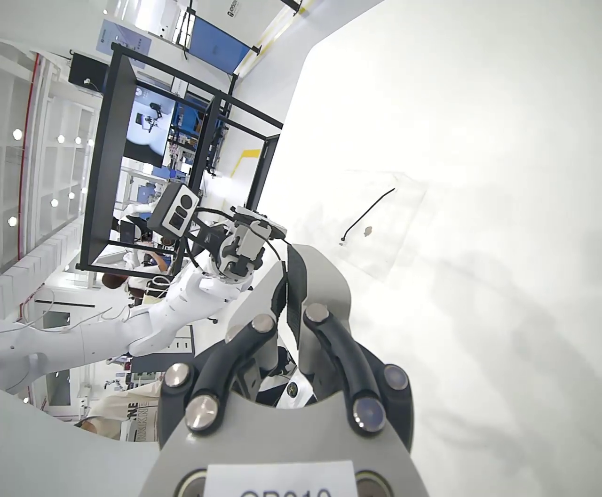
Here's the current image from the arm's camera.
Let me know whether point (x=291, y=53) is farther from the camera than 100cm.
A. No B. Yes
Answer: B
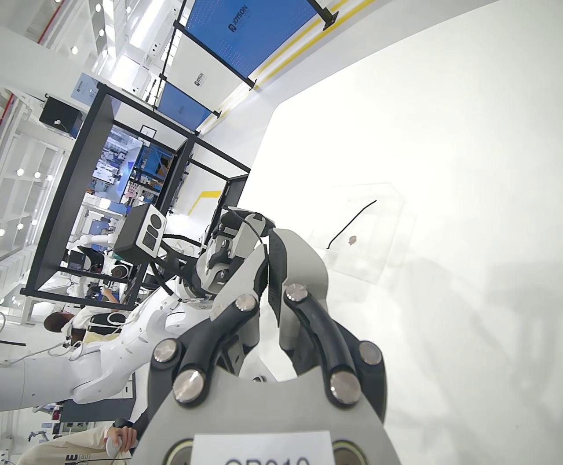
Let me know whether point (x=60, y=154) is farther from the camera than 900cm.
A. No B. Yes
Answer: A
